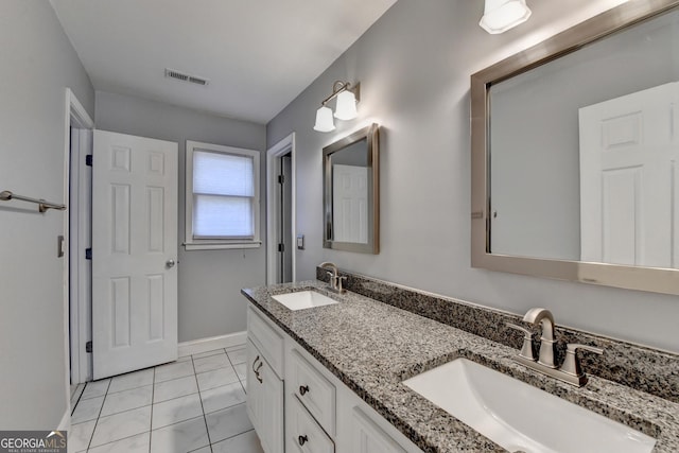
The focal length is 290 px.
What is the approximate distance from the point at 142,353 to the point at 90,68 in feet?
7.53

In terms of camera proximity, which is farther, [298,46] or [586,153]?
[298,46]

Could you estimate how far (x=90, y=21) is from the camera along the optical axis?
5.46ft

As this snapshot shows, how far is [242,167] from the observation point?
3104 millimetres

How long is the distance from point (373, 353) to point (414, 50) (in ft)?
4.52

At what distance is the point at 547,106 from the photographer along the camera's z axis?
0.91 meters

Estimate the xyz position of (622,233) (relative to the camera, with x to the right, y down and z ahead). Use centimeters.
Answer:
(74, 2, 75)

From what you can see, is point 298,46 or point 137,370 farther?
point 137,370

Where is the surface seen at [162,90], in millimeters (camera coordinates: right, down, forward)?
(-1509, -1160, 2467)

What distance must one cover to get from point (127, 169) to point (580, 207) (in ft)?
9.79

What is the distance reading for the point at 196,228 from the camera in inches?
112

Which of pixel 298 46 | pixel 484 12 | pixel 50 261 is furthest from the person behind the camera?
pixel 298 46

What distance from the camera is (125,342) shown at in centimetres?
242

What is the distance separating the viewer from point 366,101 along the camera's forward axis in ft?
5.71

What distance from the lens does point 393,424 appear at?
62 cm

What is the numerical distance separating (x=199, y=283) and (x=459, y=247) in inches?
102

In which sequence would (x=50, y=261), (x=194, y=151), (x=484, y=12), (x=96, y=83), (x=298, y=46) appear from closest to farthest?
(x=484, y=12) → (x=50, y=261) → (x=298, y=46) → (x=96, y=83) → (x=194, y=151)

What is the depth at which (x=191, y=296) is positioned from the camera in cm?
285

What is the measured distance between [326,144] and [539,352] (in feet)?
5.74

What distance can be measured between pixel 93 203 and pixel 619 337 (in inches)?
124

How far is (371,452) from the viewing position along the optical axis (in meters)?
0.71

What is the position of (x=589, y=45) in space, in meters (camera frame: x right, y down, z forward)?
(0.70, -0.51, 0.81)

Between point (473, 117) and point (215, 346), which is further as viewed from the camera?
point (215, 346)
